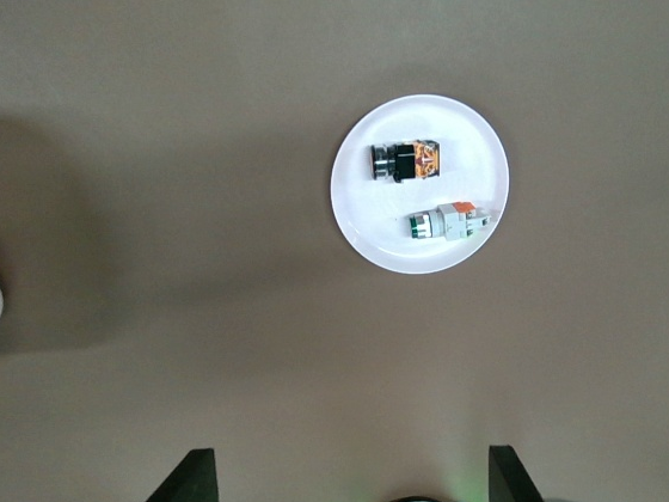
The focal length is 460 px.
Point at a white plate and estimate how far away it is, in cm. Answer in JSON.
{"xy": [373, 208], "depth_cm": 49.3}
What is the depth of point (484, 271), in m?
0.54
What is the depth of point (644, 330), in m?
0.59
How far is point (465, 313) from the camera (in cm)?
55.7
